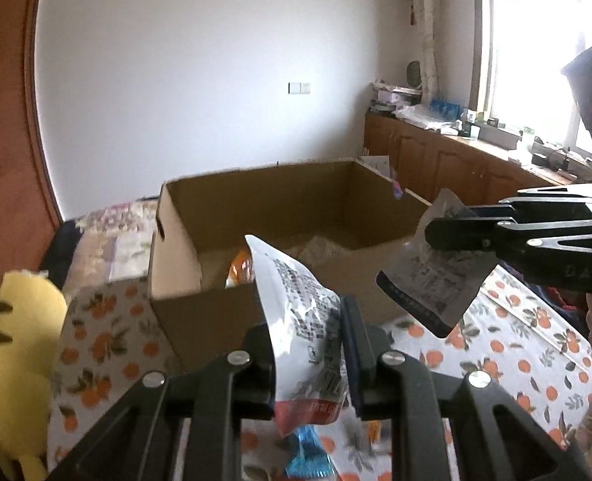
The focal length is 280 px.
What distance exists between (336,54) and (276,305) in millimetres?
2231

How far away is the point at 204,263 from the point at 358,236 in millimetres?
254

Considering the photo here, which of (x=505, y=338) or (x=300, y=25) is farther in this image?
(x=300, y=25)

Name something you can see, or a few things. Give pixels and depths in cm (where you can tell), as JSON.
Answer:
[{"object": "blue wrapper", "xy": [308, 455], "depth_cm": 18.1}, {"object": "yellow plush toy", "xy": [2, 349]}, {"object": "orange-print cloth", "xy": [103, 349], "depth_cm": 26.5}, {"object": "silver packet", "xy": [430, 280], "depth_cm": 16.9}]

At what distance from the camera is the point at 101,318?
12.04 inches

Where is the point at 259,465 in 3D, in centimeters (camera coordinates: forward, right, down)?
(18.1, -3.5, 18.9)

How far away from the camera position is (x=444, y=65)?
160.9 centimetres

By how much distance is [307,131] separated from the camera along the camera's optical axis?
6.770ft

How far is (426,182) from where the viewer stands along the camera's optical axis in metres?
1.703

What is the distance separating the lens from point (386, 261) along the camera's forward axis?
250 mm

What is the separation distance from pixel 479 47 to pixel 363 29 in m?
0.916

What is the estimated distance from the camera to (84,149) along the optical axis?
1494 mm

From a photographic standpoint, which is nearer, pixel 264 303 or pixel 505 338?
pixel 264 303

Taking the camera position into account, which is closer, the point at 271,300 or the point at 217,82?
the point at 271,300

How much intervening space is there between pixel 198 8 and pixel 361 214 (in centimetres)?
184.7

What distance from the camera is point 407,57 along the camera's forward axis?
1.946 m

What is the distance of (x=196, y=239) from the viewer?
0.420 meters

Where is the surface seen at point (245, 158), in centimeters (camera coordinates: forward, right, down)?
(201.6, -37.8, -60.1)
